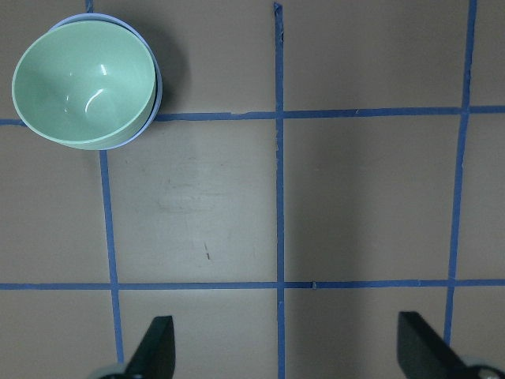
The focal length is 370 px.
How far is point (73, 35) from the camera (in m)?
0.417
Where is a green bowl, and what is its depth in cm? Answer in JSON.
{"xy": [84, 78], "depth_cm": 46.4}
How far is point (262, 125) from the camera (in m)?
0.487
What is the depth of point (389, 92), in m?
0.475
